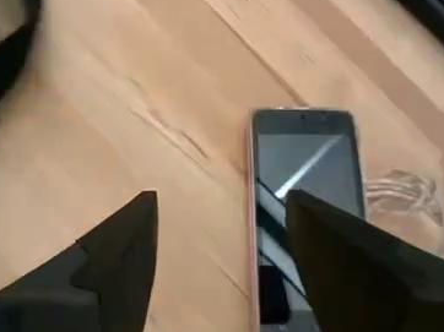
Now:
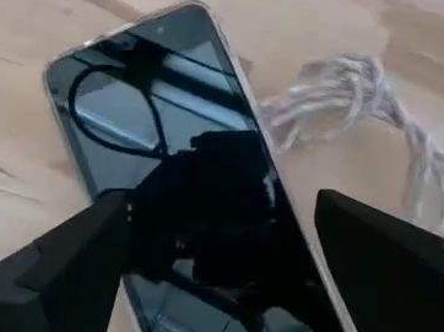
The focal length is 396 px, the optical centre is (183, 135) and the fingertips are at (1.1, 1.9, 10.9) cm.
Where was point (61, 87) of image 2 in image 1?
[256, 125]
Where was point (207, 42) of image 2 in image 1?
[346, 135]
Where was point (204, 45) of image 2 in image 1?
[344, 136]
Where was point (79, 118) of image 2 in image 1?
[260, 145]
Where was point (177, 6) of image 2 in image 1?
[336, 110]
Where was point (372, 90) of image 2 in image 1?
[430, 197]
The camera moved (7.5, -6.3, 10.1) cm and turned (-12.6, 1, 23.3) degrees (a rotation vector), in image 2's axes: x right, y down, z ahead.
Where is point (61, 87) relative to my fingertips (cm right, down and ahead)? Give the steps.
Same point in image 1: (256, 125)
Lens distortion: small
Without the rotation = (256, 125) rotated by (12.6, -1, -23.3) degrees = (223, 10)
Shift in x = 223 − 61 = 162 px
Pixels from centre = 223 − 183 = 40 px
Depth = (focal length × move right − pixels from centre × move ahead) / shift = (396 × 7.5 − 40 × 10.1) / 162 = (2970 − 404) / 162 = 2566 / 162 = 15.8 cm
Right of the camera = (x − centre x) × depth / focal length = (61 − 183) × 15.8 / 396 = -4.9 cm
Down from the camera = (y − centre y) × depth / focal length = (87 − 135) × 15.8 / 396 = -1.9 cm
Offset = (right, down, depth) − fingertips = (-4.9, -1.9, 15.8) − (1.1, 1.9, 10.9) = (-6.0, -3.8, 4.9) cm
Between the fingers? no
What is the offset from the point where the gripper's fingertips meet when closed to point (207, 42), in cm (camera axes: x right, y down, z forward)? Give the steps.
Same point in image 1: (346, 135)
Lens distortion: small
Without the rotation = (346, 135) rotated by (12.6, -1, -23.3) degrees = (313, -17)
Shift in x = 313 − 207 = 106 px
Pixels from centre = 313 − 183 = 130 px
Depth = (focal length × move right − pixels from centre × move ahead) / shift = (396 × 7.5 − 130 × 10.1) / 106 = (2970 − 1313) / 106 = 1657 / 106 = 15.6 cm
Right of the camera = (x − centre x) × depth / focal length = (207 − 183) × 15.6 / 396 = 0.9 cm
Down from the camera = (y − centre y) × depth / focal length = (42 − 135) × 15.6 / 396 = -3.7 cm
Offset = (right, down, depth) − fingertips = (0.9, -3.7, 15.6) − (1.1, 1.9, 10.9) = (-0.2, -5.6, 4.7) cm
Between the fingers? no
